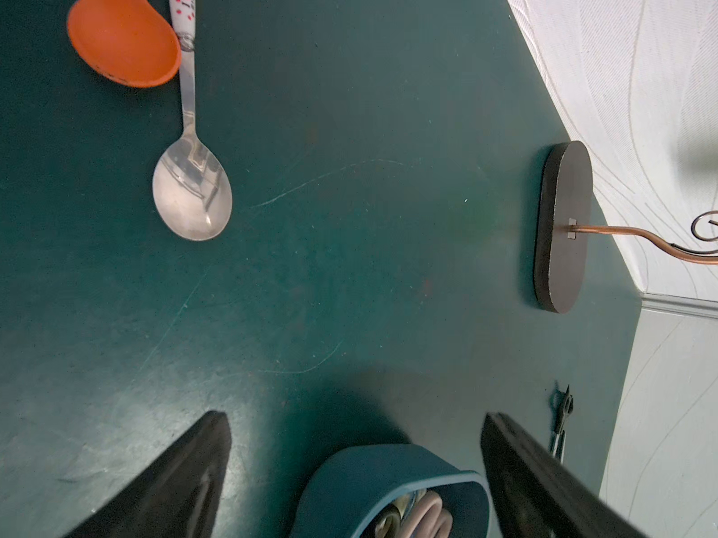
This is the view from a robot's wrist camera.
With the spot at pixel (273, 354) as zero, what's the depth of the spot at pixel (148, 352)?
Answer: -4.0 centimetres
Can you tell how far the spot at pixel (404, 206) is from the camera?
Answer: 25.5 centimetres
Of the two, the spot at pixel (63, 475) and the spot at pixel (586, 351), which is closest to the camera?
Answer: the spot at pixel (63, 475)
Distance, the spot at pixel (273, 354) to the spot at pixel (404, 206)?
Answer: 15.0 centimetres
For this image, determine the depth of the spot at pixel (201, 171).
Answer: 14.9 centimetres
